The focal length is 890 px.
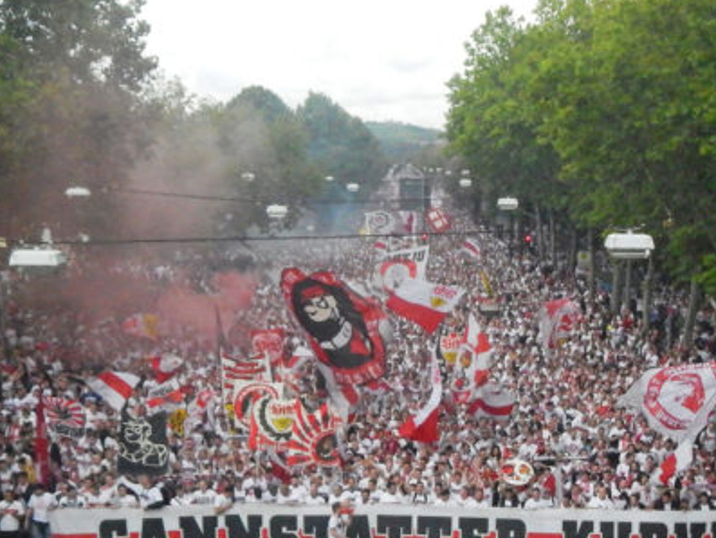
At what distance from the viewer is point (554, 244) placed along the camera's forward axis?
184 feet

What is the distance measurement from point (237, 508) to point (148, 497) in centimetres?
155

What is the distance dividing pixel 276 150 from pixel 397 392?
51773 mm

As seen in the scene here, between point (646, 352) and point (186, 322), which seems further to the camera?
point (186, 322)

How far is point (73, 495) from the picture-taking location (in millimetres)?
15393

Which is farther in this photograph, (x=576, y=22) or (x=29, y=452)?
(x=576, y=22)

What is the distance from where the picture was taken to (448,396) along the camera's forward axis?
2214 cm

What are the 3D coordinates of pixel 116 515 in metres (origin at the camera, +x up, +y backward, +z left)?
(-4.10, -14.77, 4.02)

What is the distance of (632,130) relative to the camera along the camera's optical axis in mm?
26954

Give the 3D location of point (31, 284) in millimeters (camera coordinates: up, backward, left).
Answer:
(-642, -36012, 12961)

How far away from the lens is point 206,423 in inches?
854

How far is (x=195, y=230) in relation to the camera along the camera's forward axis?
49.0m

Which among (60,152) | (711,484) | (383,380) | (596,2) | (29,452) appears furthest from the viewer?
(596,2)

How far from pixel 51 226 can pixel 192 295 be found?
27.5ft

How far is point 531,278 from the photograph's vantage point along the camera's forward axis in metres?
49.4

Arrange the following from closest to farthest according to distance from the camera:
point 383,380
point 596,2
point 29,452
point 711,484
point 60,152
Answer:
1. point 711,484
2. point 29,452
3. point 383,380
4. point 60,152
5. point 596,2

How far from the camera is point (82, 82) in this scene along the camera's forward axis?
32605mm

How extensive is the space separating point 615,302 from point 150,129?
21.1 meters

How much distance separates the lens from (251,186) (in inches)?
2586

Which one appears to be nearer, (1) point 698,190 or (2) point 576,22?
(1) point 698,190

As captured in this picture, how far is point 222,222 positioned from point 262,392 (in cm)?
4102

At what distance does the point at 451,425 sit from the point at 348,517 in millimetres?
6966

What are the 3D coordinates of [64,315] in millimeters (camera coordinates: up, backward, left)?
(-1840, -35575, 11570)
